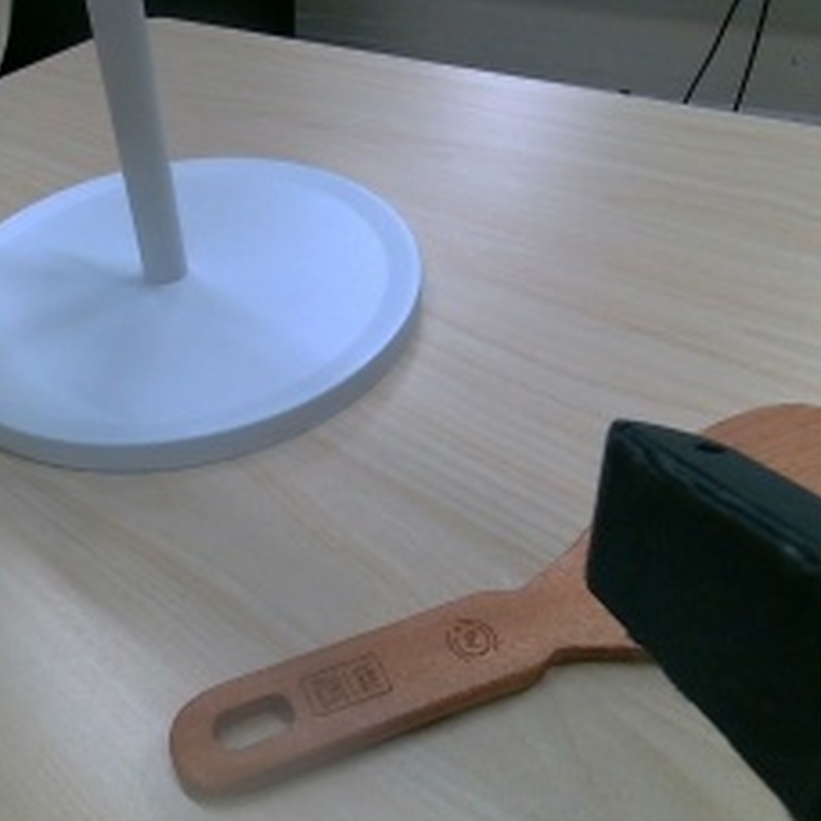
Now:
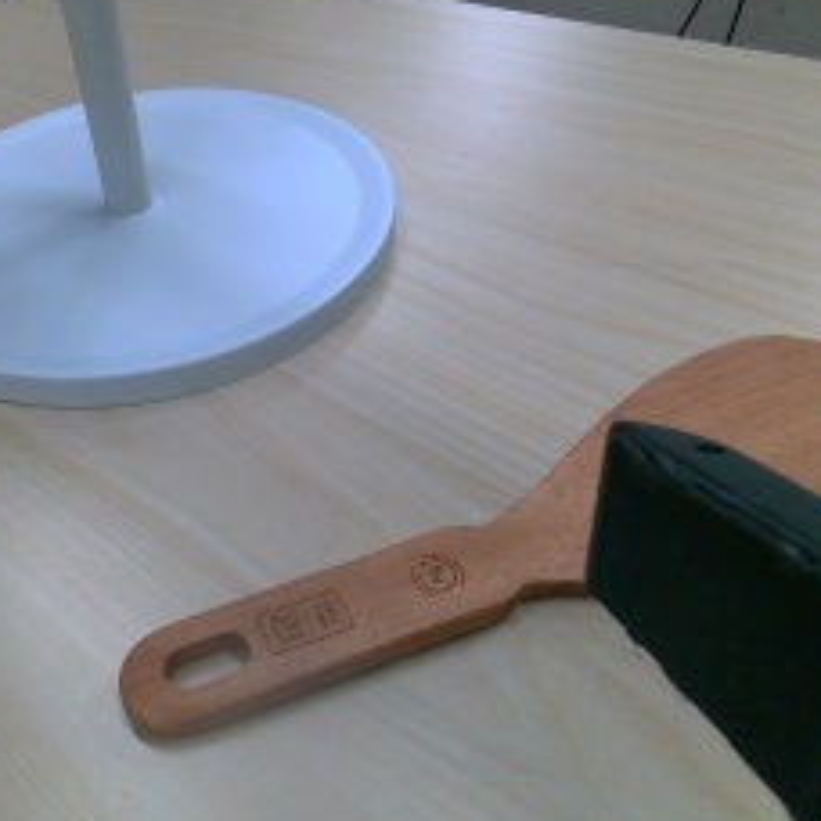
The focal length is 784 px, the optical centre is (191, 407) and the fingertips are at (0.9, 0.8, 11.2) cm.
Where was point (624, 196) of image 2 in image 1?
[643, 263]
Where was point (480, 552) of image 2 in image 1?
[513, 617]
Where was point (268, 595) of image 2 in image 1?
[312, 658]
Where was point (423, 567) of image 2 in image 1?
[457, 631]
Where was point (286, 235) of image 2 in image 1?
[317, 302]
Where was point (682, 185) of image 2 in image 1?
[699, 253]
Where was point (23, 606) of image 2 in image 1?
[74, 666]
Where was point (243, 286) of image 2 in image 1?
[277, 352]
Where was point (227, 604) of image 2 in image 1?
[272, 666]
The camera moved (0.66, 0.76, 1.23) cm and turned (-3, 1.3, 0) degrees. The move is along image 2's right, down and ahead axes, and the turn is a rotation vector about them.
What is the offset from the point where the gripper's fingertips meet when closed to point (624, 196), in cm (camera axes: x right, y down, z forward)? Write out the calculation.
In image 1: (643, 263)
Lens distortion: small, but the shift is too small to rely on once the turn is undone
Estimated depth ~ 29.3 cm
Right of the camera ~ 16.4 cm
Down from the camera ~ -8.0 cm
Offset = (right, down, depth) - fingertips = (16.4, -8.0, 29.3) - (0.9, 0.8, 11.2) = (15.5, -8.8, 18.1) cm
Is that point where the fingertips would close? no
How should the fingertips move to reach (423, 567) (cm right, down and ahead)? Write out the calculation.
In image 1: (457, 631)
Lens distortion: small, but the shift is too small to rely on once the turn is undone
Estimated depth ~ 18.3 cm
Right of the camera = (x - centre x) * depth / focal length = (423 - 191) * 18.3 / 784 = 5.4 cm
Down from the camera = (y - centre y) * depth / focal length = (567 - 407) * 18.3 / 784 = 3.7 cm
Offset = (right, down, depth) - fingertips = (5.4, 3.7, 18.3) - (0.9, 0.8, 11.2) = (4.5, 2.9, 7.1) cm
Is that point where the fingertips would close? no
